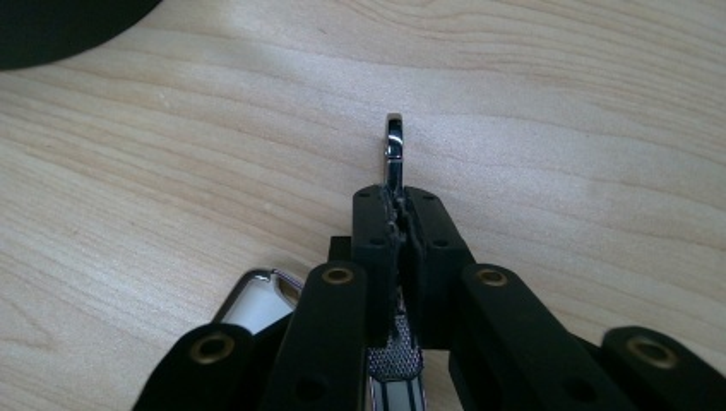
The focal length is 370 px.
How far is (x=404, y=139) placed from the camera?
12.0cm

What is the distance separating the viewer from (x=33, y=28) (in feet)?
0.352

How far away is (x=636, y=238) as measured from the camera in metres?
0.117

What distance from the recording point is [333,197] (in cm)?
11.7

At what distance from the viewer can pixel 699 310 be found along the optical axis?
11.4cm

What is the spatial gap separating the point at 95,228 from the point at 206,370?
87 mm

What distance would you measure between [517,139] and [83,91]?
143 millimetres

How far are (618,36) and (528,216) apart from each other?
0.235 ft

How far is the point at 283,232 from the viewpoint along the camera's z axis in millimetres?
115

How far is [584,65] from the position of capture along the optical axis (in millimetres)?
125

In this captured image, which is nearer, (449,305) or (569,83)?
(449,305)

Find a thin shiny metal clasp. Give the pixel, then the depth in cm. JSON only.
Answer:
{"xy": [392, 148], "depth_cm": 10.7}

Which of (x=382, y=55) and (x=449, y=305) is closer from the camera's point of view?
(x=449, y=305)

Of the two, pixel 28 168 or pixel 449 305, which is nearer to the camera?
pixel 449 305

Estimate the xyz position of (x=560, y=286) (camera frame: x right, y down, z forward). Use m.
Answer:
(0.061, 0.025, 0.114)

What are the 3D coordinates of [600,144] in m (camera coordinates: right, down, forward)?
(0.078, -0.020, 0.121)

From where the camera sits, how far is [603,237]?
116 millimetres

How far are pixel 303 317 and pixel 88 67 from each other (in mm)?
120
